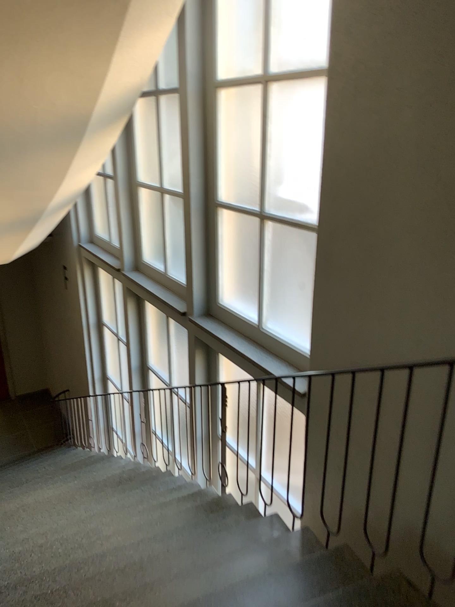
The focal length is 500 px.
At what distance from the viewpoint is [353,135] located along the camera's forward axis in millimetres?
2299

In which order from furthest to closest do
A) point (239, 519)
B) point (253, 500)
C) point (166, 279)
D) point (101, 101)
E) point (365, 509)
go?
point (166, 279) → point (101, 101) → point (253, 500) → point (239, 519) → point (365, 509)

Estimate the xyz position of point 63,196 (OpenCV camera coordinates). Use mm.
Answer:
(-1602, -986, 4949)

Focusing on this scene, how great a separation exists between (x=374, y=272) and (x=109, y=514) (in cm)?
257

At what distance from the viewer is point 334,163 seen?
241 cm

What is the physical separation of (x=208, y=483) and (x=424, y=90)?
3.07 m

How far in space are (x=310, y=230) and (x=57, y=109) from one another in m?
1.88

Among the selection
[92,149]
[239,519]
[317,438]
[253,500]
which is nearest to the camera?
[317,438]

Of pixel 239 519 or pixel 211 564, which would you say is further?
pixel 239 519

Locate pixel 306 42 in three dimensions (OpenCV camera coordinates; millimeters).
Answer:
(458, -1469, 2904)

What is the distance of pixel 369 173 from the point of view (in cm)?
226

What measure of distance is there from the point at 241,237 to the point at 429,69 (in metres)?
2.03

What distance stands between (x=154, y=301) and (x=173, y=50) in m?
2.24

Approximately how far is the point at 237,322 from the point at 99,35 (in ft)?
7.08

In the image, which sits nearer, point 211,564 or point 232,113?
point 211,564

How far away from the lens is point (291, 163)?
318cm

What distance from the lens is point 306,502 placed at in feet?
8.46

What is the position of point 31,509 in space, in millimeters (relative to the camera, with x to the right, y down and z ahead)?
(-1608, 1749, 4125)

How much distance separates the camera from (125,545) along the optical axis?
2.83 m

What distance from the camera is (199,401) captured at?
4.00 m

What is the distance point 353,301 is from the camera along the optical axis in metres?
2.48

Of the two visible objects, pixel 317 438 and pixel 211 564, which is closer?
pixel 211 564

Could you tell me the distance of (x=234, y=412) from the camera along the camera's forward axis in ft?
10.7
